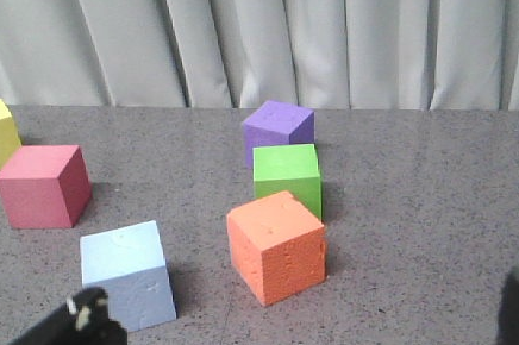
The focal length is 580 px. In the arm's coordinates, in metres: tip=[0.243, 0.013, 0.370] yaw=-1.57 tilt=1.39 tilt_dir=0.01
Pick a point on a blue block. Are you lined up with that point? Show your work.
Blue block: pixel (123, 261)
Spot straight below the gripper: below the picture
Error right in the picture ≈ -0.150 m
Error up in the picture ≈ 0.261 m
Picture right, in the arm's axes = (cos(yaw), sin(yaw)) = (cos(-1.57), sin(-1.57)) = (0.001, -1.000)
Picture up, in the arm's axes = (-sin(yaw), cos(yaw)) = (1.000, 0.001)
Move = error right × picture right + error up × picture up = -0.150 × (0.001, -1.000) + 0.261 × (1.000, 0.001) = (0.261, 0.150) m
Target = tip + move = (0.243, 0.013) + (0.261, 0.150) = (0.504, 0.163) m
Distance to move = √(0.261² + 0.150²) = 0.301 m
Lined up (within 0.02 m)? 0.301 ≥ 0.02, so no
